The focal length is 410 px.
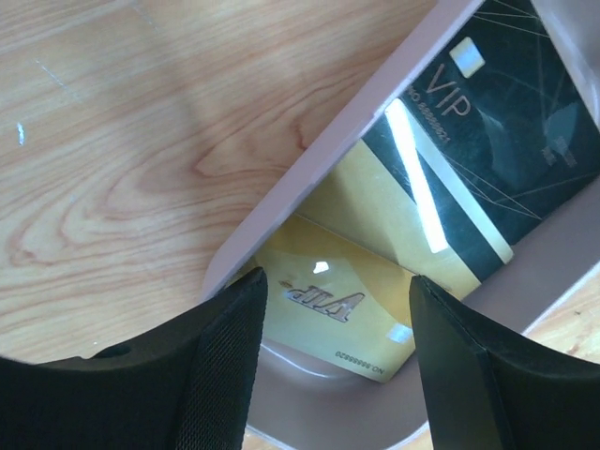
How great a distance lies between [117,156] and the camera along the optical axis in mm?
152

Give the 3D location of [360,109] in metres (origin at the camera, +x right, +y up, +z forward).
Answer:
(0.020, 0.037, 0.129)

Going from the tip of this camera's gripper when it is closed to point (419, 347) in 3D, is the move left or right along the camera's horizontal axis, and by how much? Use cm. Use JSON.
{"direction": "right", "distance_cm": 2.4}

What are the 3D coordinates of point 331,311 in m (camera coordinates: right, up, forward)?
(0.013, -0.035, 0.161)

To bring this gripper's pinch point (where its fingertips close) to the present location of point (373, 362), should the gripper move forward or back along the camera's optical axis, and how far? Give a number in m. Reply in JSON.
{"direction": "forward", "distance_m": 0.023}

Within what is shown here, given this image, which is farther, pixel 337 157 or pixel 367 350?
pixel 367 350

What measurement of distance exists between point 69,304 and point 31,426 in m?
0.142

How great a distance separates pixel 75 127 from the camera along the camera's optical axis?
0.148 m

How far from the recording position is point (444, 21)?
0.395 ft

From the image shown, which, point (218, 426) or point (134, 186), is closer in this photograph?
point (218, 426)

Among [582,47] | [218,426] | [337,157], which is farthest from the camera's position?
[582,47]

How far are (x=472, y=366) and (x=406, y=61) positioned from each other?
0.093 meters

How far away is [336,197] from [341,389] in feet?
0.296

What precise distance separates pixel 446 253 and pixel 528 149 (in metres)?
0.050

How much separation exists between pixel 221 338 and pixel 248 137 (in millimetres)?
82

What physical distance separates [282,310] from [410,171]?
0.072 m

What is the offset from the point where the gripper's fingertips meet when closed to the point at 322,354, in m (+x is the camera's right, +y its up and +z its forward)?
(-0.004, -0.035, 0.021)

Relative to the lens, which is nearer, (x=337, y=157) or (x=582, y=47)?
(x=337, y=157)

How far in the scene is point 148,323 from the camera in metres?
0.177

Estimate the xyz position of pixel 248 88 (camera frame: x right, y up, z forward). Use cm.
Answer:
(-1.8, 4.8, 14.7)

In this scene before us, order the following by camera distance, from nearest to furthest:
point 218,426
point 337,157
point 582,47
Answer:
point 218,426 → point 337,157 → point 582,47

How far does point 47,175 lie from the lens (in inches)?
6.01

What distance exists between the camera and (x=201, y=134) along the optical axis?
151 mm

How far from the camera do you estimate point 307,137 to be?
0.155 meters

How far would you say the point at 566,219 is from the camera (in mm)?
151

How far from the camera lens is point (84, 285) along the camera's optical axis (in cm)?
16.8

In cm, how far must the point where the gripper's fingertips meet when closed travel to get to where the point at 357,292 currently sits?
1.5
